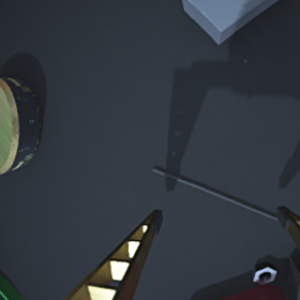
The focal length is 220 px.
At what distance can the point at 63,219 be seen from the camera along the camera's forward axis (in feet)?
0.659

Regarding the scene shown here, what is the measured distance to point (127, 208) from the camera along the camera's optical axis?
180 mm

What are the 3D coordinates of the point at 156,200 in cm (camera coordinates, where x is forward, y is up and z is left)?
(17.3, -4.0, -0.4)

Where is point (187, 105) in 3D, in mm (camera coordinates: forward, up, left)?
(153, 32, -26)

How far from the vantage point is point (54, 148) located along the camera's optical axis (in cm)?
18.8

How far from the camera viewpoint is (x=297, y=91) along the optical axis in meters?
0.131

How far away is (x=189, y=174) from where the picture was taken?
16.2 cm

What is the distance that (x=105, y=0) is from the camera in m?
0.155

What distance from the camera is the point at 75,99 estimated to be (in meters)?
0.175

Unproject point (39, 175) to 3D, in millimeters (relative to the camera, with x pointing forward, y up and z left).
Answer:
(198, -23, 108)

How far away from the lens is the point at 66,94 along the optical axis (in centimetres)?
17.6

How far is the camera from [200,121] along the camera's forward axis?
0.503ft
